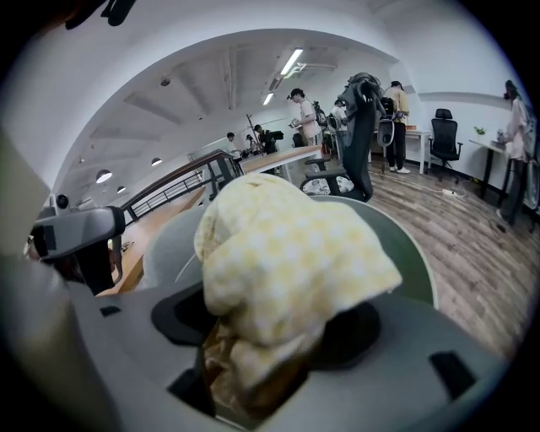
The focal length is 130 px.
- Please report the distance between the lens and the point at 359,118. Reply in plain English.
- The z-distance from the camera to the point at 359,118 is 0.58 m.
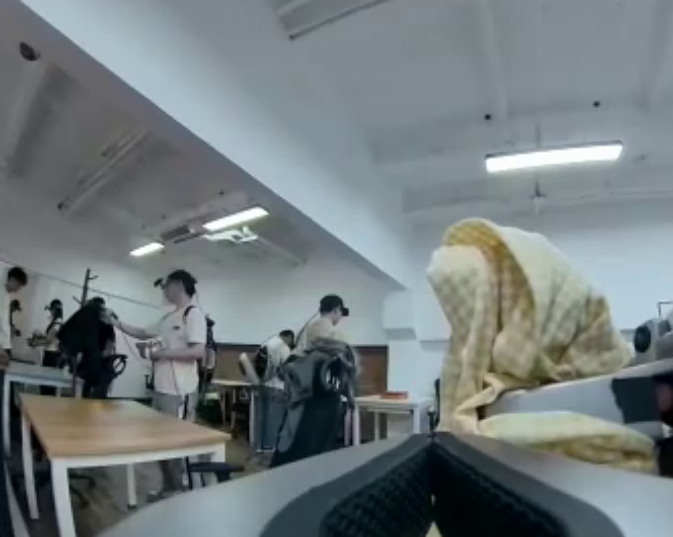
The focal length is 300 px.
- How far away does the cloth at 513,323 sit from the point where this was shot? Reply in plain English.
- From where the picture was taken, the cloth at 513,323 is about 0.12 m away.
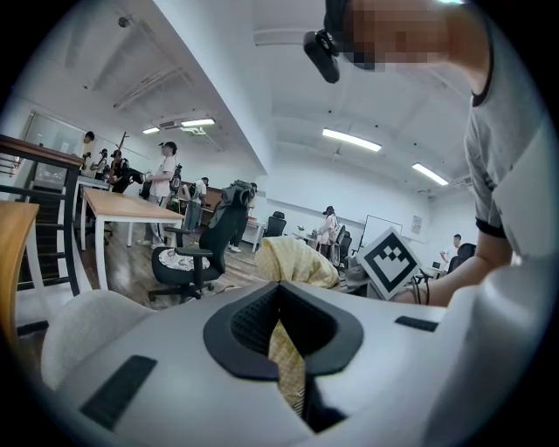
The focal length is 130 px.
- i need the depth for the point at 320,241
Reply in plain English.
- Relative to the camera, the point at 320,241 sits at a depth of 2.68 m.
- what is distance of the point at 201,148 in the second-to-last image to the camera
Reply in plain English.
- Looking through the camera, the point at 201,148 in the second-to-last image is about 1.55 m away.
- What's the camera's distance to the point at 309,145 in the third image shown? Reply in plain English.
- As far as I can tell, the point at 309,145 in the third image shown is 3.15 m from the camera.
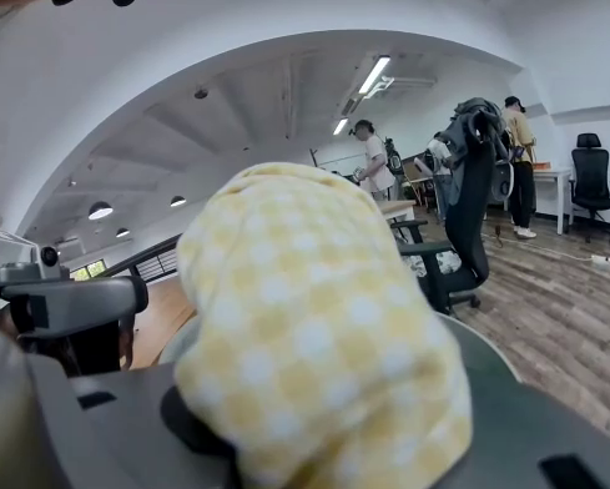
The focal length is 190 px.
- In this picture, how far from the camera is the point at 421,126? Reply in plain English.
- The picture puts the point at 421,126 at a depth of 3.28 m.
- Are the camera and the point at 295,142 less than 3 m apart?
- nope
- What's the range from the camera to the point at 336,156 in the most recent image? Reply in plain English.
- From where the picture was taken, the point at 336,156 in the most recent image is about 5.52 m away.
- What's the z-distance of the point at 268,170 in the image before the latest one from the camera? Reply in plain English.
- The point at 268,170 in the image before the latest one is at a depth of 3.37 m.
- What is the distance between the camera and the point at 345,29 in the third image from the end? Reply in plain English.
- The depth of the point at 345,29 in the third image from the end is 2.02 m.
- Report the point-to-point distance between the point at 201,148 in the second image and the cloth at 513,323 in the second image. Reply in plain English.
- The direct distance between the point at 201,148 in the second image and the cloth at 513,323 in the second image works out to 1.74 m.
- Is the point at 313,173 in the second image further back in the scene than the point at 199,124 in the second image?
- yep
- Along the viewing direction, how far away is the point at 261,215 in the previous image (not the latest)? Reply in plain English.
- The camera is separated from the point at 261,215 in the previous image (not the latest) by 3.59 m.
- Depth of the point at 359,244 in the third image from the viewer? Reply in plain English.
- The z-distance from the camera to the point at 359,244 in the third image is 3.13 m.
